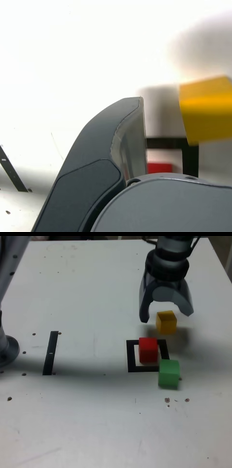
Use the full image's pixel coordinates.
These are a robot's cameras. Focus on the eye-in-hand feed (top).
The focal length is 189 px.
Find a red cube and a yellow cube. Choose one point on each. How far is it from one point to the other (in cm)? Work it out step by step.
Red cube: pixel (159, 167), depth ≈ 22.8 cm
Yellow cube: pixel (209, 109), depth ≈ 13.8 cm
Gap across the image ≈ 7.2 cm
Depth gap = 22.8 - 13.8 = 9.0 cm
Straight-line distance = √(gap across the image² + depth gap²) = √(7.2² + 9.0²) = 11.5 cm
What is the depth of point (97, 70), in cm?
18.4
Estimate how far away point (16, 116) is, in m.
0.231
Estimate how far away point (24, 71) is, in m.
0.199
